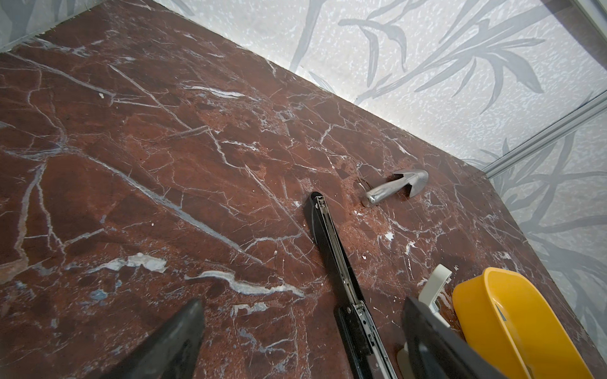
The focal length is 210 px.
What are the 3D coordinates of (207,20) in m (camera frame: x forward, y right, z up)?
(0.479, -0.214, 0.354)

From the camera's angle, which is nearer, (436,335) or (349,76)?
(436,335)

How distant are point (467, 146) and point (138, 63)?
92.9cm

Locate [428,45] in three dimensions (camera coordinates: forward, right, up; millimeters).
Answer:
(519, 307, 327)

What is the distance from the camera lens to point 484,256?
18.28 inches

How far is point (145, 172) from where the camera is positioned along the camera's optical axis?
9.45 inches

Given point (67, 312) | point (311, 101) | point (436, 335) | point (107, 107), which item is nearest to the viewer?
point (436, 335)

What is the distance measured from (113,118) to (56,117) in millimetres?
47

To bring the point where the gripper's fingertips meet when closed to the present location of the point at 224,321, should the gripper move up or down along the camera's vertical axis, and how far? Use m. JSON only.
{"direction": "down", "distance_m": 0.066}

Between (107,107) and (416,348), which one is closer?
(416,348)

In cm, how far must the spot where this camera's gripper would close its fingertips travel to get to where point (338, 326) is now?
18.5

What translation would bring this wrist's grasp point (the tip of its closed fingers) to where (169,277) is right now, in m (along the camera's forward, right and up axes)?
(0.105, -0.124, -0.027)

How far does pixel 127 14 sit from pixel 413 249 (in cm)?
62.9

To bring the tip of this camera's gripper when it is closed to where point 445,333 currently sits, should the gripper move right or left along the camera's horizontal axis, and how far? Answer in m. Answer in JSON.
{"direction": "right", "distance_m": 0.048}

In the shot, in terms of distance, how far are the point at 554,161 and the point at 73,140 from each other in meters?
1.125

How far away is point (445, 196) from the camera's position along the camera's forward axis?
0.534 metres

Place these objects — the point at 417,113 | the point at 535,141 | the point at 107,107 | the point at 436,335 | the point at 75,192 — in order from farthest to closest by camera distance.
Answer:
1. the point at 535,141
2. the point at 417,113
3. the point at 107,107
4. the point at 75,192
5. the point at 436,335

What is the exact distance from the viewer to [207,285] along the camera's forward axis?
209 millimetres

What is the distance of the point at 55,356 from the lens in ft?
0.482

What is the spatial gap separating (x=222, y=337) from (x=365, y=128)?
0.498 meters

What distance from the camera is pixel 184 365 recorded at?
0.268 ft

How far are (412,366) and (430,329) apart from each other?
0.025m

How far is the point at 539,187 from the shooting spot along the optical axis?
685 mm

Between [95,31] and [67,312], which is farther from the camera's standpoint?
[95,31]

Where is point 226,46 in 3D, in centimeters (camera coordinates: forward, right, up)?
(45.5, -16.4, 28.5)

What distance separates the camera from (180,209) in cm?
23.5

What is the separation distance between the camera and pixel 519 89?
0.598 metres
